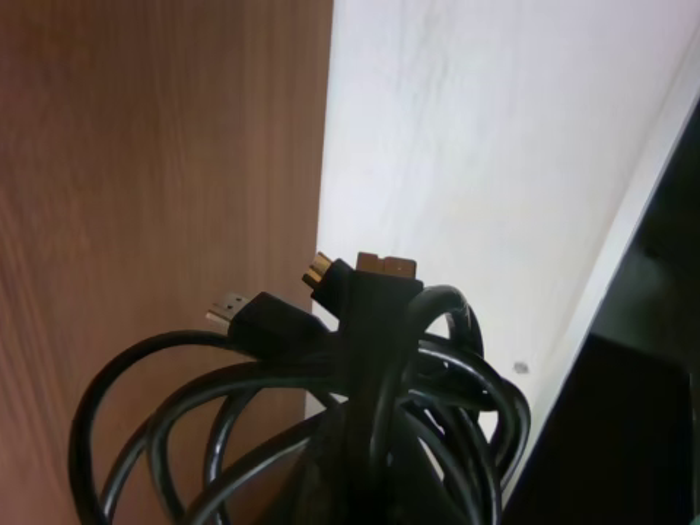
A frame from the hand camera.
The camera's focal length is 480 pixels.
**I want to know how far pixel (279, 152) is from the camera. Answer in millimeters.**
559

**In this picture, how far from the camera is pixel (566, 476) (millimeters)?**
998

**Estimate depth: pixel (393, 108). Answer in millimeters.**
564

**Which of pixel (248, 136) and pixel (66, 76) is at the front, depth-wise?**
pixel (66, 76)

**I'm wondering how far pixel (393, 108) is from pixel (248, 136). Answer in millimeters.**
176

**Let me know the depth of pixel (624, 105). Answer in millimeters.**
438

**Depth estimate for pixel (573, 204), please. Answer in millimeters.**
501

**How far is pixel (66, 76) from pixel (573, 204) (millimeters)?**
472

